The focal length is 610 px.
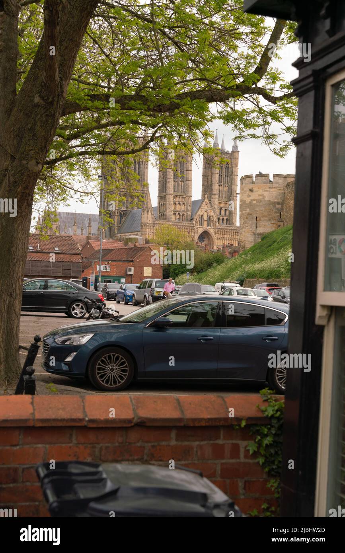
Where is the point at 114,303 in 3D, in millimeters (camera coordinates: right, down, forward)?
(-4800, 2237, 50094)

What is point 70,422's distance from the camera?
139 inches

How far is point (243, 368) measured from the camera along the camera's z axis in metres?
9.78

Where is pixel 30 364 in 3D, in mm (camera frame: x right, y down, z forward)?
(-1610, 997, 6938)

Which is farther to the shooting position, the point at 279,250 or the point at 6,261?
the point at 279,250

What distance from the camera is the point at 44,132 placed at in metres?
7.28

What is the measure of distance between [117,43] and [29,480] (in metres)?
13.0

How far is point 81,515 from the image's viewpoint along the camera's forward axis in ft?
6.63

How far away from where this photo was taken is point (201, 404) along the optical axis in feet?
12.6

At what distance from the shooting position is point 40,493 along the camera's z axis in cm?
351

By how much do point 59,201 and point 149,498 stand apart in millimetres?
19286

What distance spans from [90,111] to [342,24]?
11348 mm

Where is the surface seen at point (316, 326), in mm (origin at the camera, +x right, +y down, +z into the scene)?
(796, 273, 3363)

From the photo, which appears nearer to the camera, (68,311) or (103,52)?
(103,52)

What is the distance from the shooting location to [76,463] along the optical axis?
7.60 ft

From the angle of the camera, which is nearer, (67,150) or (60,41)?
(60,41)

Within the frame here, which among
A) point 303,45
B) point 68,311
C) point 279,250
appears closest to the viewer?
point 303,45

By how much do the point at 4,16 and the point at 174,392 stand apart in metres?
6.02

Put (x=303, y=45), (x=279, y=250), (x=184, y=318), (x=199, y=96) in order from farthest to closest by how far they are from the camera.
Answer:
(x=279, y=250), (x=199, y=96), (x=184, y=318), (x=303, y=45)

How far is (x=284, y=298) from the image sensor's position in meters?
30.7

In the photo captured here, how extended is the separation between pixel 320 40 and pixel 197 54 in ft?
29.6

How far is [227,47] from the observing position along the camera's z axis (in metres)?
13.0

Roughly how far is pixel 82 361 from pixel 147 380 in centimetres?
105
